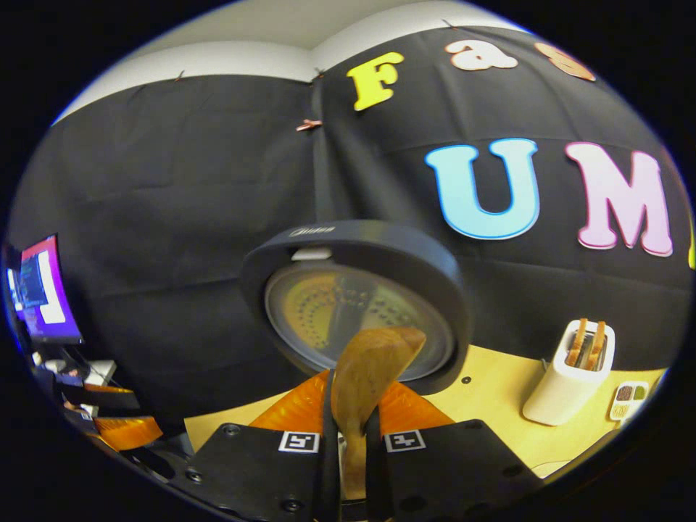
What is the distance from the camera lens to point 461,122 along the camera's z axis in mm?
466

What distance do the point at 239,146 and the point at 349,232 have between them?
3.085 feet

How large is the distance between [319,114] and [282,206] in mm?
544

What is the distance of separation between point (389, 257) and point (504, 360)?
0.585 m

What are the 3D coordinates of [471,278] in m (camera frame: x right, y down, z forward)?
(0.340, 0.051, 0.573)

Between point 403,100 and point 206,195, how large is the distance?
2.820 ft

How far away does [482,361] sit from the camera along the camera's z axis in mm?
485

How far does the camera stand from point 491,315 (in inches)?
22.11

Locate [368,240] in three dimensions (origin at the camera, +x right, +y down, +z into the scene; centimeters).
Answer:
(1.3, -1.5, 14.4)

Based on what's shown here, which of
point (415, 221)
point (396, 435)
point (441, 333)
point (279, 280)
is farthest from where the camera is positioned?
point (415, 221)

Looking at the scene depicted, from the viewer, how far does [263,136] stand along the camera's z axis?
78.4 centimetres

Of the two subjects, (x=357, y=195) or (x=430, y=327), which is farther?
(x=357, y=195)

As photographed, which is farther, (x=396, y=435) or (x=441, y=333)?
(x=441, y=333)

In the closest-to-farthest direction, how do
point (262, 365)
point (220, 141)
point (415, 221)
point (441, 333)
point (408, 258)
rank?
1. point (408, 258)
2. point (441, 333)
3. point (415, 221)
4. point (220, 141)
5. point (262, 365)

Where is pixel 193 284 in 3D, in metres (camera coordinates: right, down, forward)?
(-0.671, 0.111, 0.841)

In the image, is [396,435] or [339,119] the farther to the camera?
[339,119]

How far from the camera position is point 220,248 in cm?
89.4

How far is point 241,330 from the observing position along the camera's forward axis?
0.980 meters

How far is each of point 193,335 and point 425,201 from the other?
3.619 feet

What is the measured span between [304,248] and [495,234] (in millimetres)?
547

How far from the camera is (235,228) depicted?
2.812 feet

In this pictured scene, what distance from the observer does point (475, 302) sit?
1.899 ft

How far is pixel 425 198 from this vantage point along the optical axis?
62.2cm
